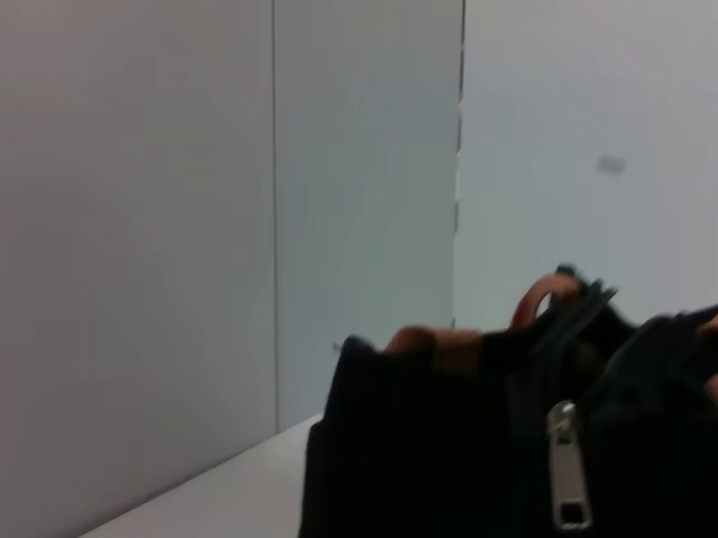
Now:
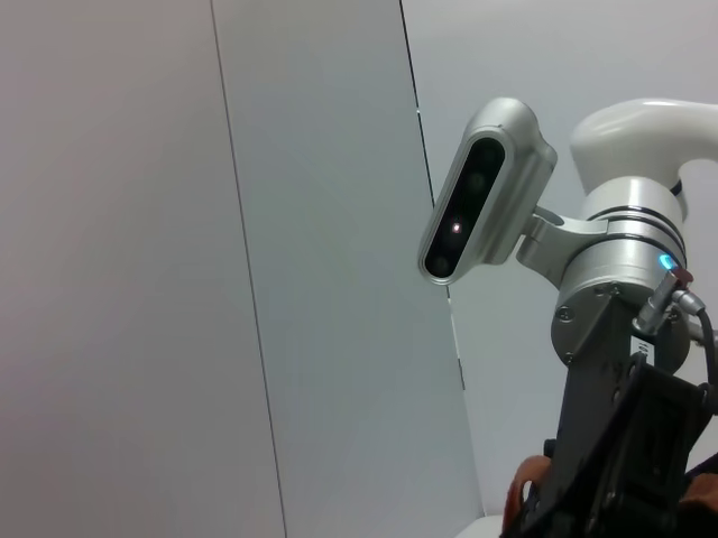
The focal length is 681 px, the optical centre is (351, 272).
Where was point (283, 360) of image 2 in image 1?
[294, 164]
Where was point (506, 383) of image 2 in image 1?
[498, 231]
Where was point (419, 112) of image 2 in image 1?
out of view
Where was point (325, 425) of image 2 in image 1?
[324, 236]
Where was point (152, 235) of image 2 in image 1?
[181, 0]
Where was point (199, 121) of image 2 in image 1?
out of view
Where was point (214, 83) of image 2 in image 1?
out of view
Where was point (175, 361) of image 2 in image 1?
[191, 140]
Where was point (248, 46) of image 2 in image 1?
out of view
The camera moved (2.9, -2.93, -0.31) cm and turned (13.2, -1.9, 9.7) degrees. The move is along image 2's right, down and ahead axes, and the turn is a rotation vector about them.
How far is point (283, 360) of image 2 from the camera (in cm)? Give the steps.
Same point in image 1: (294, 164)
Lens distortion: small
Corrected for the turn = (294, 164) rotated by (-13.2, 1.9, -9.7) degrees = (313, 330)
Parallax in x = 313 − 283 = 30 px
Pixels from centre = 313 − 351 = -38 px
Depth = (focal length × move right − pixels from centre × move ahead) / parallax = (681 × 2.9 − (-38) × (-0.31)) / 30 = (1974.9 − 11.78) / 30 = 1963.12 / 30 = 65.4 cm
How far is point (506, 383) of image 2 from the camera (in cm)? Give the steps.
Same point in image 1: (498, 231)
Lens distortion: small
Corrected for the turn = (498, 231) rotated by (-13.2, 1.9, -9.7) degrees = (527, 362)
Parallax in x = 527 − 506 = 21 px
Pixels from centre = 527 − 351 = 176 px
Depth = (focal length × move right − pixels from centre × move ahead) / parallax = (681 × 2.9 − 176 × (-0.31)) / 21 = (1974.9 − (-54.56)) / 21 = 2029.46 / 21 = 96.6 cm
